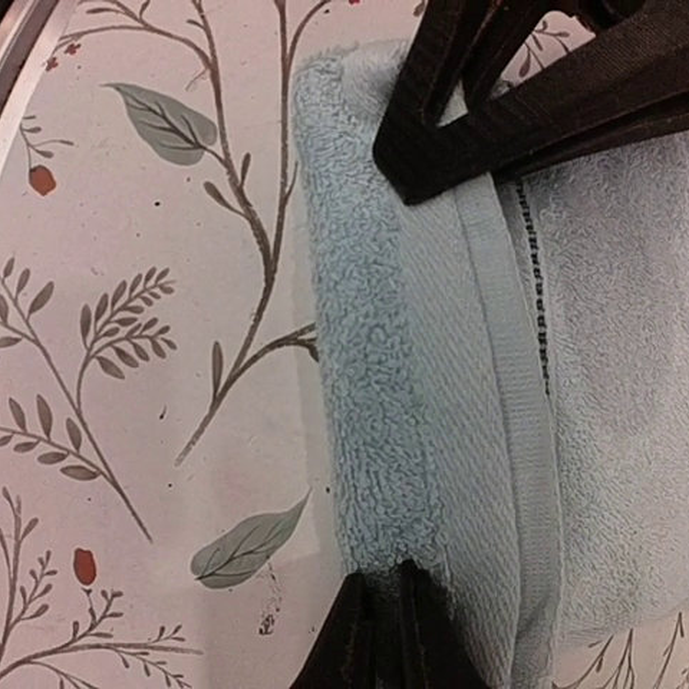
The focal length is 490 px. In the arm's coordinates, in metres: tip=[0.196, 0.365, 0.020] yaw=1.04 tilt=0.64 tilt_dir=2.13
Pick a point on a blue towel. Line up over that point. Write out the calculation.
Blue towel: at (580, 366)
Spot straight below the gripper: (368, 571)
Gap right in the picture: about 0.054 m
Gap up in the picture: about 0.047 m
Picture right, in the arm's axes = (cos(yaw), sin(yaw)) = (cos(1.04), sin(1.04)) = (0.506, 0.862)
Picture up, in the arm's axes = (-sin(yaw), cos(yaw)) = (-0.862, 0.506)
Move = gap right * picture right + gap up * picture up = 0.054 * (0.506, 0.862) + 0.047 * (-0.862, 0.506) = (-0.013, 0.070) m
Target = tip + move = (0.196, 0.365) + (-0.013, 0.070) = (0.183, 0.435) m
Distance to move = sqrt((-0.013)^2 + 0.070^2) = 0.071 m
Lined up before the move (within 0.02 m)? 0.071 >= 0.02, so no
